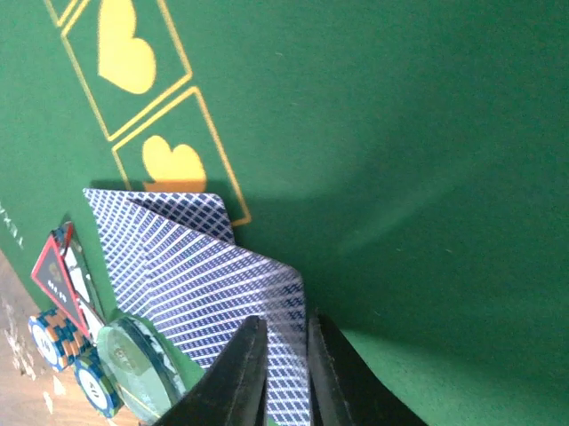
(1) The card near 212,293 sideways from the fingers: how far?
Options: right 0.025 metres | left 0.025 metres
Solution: left 0.025 metres
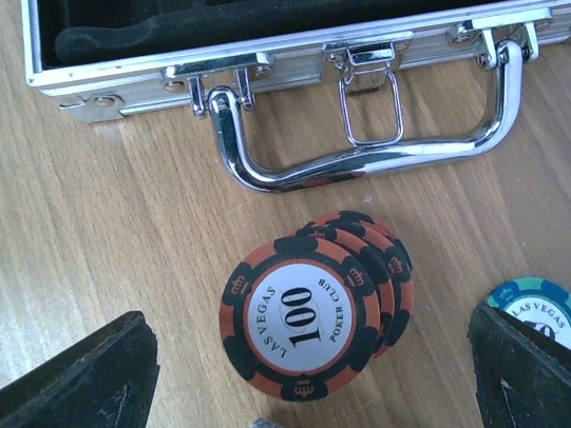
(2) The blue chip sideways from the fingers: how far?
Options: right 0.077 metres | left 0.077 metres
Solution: right 0.077 metres
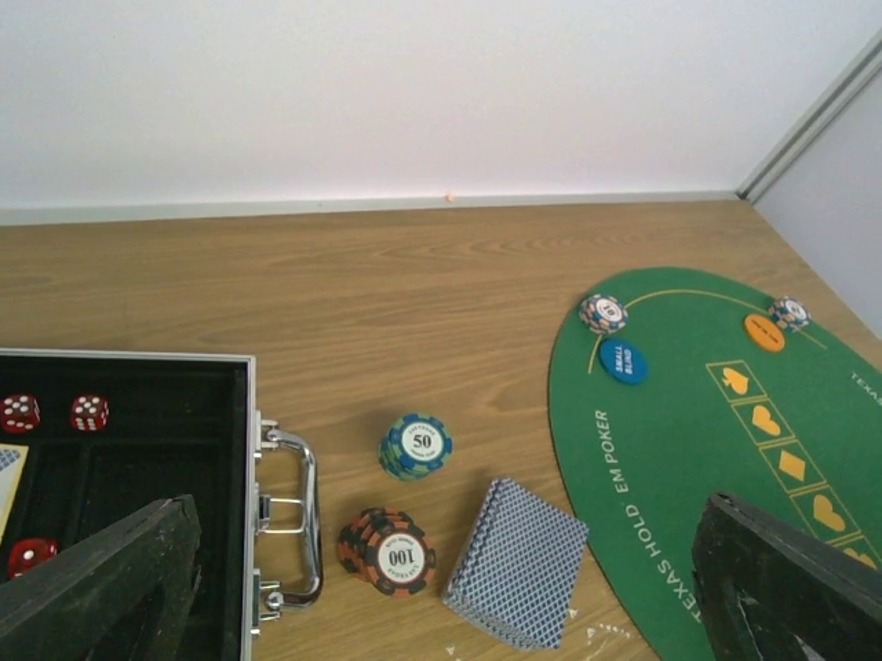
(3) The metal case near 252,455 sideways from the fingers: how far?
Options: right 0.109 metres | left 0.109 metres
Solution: left 0.109 metres
